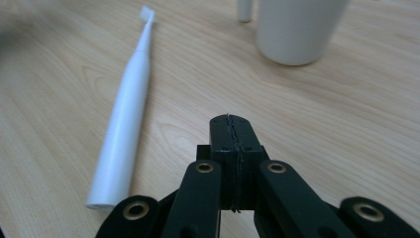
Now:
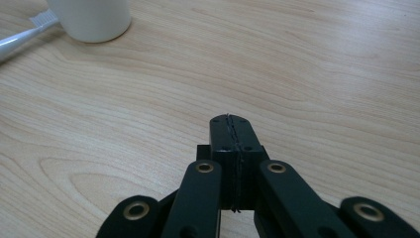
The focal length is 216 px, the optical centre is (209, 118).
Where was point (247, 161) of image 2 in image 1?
on the gripper
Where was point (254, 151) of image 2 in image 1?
on the gripper
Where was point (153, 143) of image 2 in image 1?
hidden
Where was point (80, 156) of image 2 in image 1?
hidden
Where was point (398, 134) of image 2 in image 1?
out of view
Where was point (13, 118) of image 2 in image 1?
hidden
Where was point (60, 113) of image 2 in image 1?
[268, 146]
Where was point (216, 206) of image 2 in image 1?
on the gripper
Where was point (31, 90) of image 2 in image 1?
[233, 111]
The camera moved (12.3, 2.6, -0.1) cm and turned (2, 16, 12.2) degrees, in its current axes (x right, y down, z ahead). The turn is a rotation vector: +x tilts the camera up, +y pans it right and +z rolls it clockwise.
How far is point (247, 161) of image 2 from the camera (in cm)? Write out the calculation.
Same point in image 1: it moves with the camera, so can't triangulate
Depth by eye: about 7.8 cm
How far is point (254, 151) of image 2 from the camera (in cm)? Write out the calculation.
Same point in image 1: it moves with the camera, so can't triangulate
Depth by eye: about 7.7 cm
